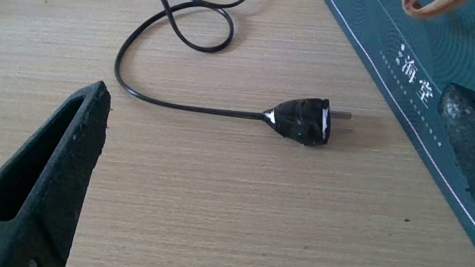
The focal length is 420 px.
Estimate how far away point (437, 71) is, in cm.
25.2
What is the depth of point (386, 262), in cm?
23.2
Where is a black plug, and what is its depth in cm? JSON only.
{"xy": [299, 118], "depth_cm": 28.2}
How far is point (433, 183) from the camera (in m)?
0.27
